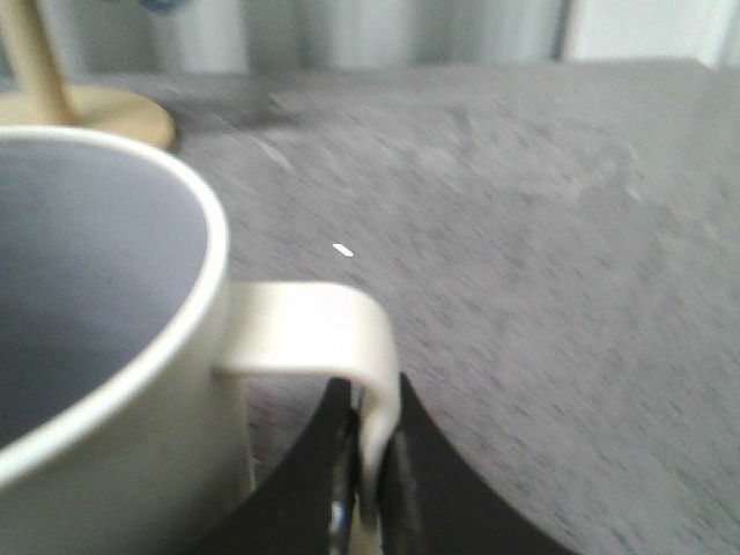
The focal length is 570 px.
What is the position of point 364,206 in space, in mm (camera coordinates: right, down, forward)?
(-1, -31, 306)

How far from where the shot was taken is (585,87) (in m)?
0.451

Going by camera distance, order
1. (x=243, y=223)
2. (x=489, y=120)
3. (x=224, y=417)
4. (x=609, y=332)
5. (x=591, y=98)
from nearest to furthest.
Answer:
1. (x=224, y=417)
2. (x=609, y=332)
3. (x=243, y=223)
4. (x=489, y=120)
5. (x=591, y=98)

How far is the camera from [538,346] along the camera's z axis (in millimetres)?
228

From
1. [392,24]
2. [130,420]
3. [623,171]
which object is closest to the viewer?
[130,420]

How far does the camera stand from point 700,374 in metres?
0.219

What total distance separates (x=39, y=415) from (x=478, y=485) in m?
0.103

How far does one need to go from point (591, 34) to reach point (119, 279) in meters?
0.493

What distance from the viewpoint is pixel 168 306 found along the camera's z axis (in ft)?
0.369

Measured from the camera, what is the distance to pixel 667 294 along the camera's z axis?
0.839 ft

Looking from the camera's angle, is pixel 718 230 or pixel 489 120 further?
pixel 489 120

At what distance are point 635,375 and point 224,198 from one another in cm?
21.5

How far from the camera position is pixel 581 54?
50.2 centimetres

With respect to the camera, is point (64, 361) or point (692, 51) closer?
point (64, 361)

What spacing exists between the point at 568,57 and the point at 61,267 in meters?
0.497

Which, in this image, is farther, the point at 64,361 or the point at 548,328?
the point at 548,328

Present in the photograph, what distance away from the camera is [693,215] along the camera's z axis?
30.8cm

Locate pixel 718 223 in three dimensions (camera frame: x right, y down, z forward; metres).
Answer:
(0.186, -0.021, 0.303)

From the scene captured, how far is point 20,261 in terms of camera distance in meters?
0.108

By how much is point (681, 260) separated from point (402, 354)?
0.152m

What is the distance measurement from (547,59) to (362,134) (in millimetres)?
227

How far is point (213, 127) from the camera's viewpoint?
37.5 cm

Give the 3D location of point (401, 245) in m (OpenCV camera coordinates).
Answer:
(0.017, -0.009, 0.279)
